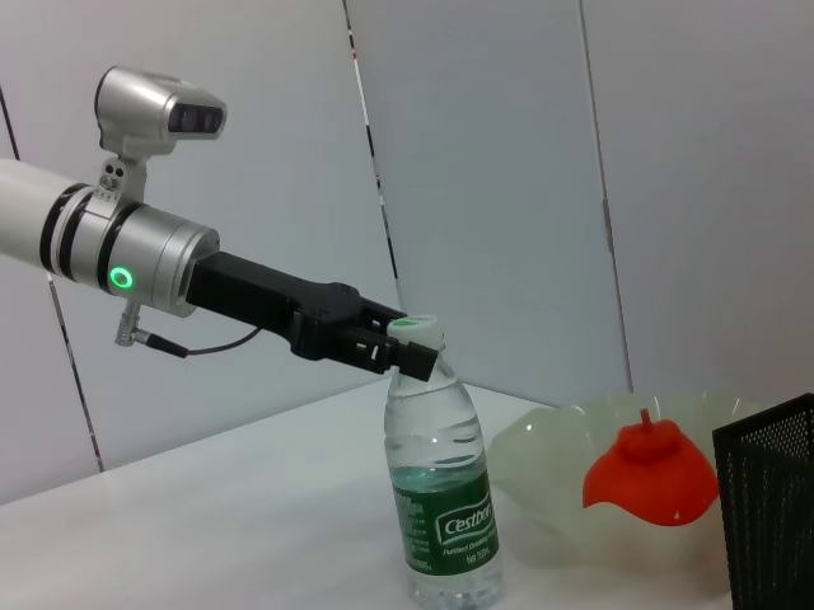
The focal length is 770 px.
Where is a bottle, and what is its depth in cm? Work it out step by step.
Position in the image: (434, 439)
Opposite edges: (390, 472), (484, 456)
Size in pixels = √((484 - 390)² + (472 - 456)²) = 95 px
Real size ≈ 5.8 cm
Depth = focal length · real size / size in pixels = 770 · 5.8 / 95 = 47.0 cm
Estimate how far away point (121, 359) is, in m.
0.88
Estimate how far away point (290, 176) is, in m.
0.96
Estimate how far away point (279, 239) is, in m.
0.96
